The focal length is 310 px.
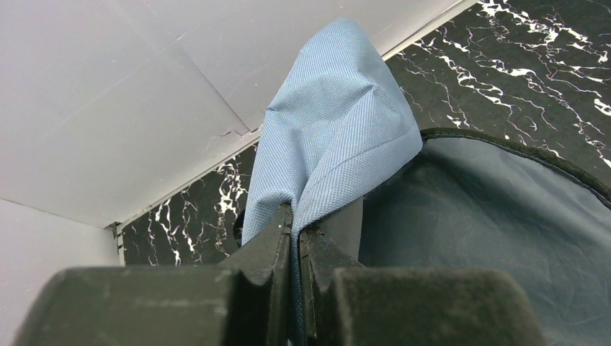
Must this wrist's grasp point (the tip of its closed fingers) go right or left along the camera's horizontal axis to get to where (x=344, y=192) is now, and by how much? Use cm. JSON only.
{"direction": "right", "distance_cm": 2.0}

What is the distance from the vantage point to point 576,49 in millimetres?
470

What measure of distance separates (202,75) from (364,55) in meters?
0.399

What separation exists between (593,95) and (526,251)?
13.62 inches

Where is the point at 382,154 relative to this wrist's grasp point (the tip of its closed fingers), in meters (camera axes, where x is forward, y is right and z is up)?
(-0.011, 0.039, 0.027)

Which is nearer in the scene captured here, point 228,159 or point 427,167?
point 427,167

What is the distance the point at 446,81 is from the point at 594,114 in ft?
0.665

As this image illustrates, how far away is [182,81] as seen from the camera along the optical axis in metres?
0.508

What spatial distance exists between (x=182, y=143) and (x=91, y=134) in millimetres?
148

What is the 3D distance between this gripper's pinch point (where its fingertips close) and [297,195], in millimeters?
24

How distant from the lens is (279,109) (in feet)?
0.544

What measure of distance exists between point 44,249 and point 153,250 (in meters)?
0.176

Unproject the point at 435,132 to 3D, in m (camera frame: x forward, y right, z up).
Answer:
(0.308, 0.135, 0.043)

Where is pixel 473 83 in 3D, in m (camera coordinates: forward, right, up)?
(0.509, 0.287, 0.152)

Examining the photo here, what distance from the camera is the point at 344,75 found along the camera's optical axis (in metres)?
0.160

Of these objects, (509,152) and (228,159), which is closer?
(509,152)

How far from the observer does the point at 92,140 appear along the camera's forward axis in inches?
20.55

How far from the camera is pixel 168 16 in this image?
42.9 centimetres

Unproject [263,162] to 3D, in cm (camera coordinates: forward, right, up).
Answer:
(14.3, -1.7, 0.6)

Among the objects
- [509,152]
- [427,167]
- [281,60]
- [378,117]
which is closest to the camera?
[378,117]

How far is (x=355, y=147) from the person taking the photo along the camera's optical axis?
0.436ft

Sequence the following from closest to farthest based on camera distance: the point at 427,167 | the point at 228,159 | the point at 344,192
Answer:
the point at 344,192, the point at 427,167, the point at 228,159

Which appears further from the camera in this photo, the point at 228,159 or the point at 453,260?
the point at 228,159

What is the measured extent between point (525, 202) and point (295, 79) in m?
0.213

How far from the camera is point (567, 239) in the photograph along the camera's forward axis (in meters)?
0.226

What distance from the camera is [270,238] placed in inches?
3.95

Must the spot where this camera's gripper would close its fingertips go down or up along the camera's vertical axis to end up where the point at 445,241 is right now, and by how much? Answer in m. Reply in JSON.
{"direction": "down", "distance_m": 0.046}
